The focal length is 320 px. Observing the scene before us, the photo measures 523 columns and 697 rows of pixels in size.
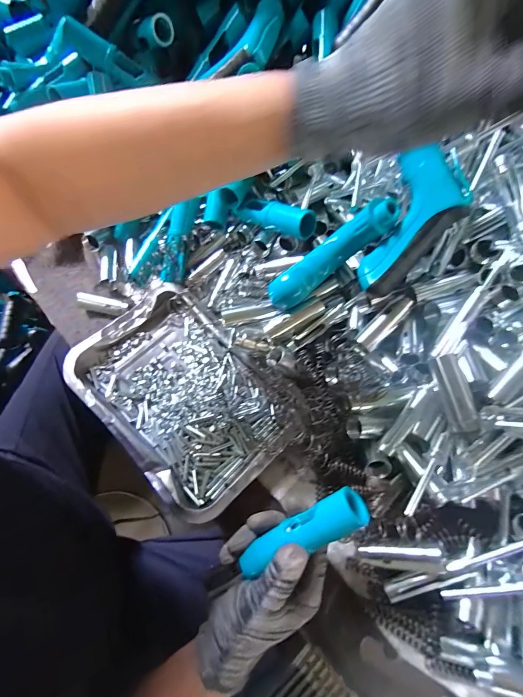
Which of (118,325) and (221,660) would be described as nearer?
(221,660)

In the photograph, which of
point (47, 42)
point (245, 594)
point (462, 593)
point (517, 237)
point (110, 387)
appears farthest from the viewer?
point (47, 42)

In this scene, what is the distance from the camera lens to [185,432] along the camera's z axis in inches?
14.46

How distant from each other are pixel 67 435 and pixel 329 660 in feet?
1.64

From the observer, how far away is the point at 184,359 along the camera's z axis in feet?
1.35

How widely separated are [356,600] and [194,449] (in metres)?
0.22

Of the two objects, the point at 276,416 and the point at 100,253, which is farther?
the point at 100,253

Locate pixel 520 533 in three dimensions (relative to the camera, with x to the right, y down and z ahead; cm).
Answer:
(22.2, 16.1, 28.1)

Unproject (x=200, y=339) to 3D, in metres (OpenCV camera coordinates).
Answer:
(-0.082, -0.009, 0.419)

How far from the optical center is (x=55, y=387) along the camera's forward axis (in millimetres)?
551

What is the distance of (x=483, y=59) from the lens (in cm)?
14.8

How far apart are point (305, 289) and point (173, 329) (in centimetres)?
18.4

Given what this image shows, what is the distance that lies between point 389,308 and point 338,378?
9.0 centimetres

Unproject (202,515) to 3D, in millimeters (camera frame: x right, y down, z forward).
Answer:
(-60, 167, 312)

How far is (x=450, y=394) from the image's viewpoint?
0.986ft

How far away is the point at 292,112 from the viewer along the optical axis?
17.6cm

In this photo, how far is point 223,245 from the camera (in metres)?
0.46

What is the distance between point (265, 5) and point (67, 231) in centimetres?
35.6

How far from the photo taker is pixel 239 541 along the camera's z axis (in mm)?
281

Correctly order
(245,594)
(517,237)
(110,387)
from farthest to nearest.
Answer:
(110,387), (517,237), (245,594)

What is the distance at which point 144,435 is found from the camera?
363 mm

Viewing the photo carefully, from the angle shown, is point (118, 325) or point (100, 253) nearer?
point (118, 325)

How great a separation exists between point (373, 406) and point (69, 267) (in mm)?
468
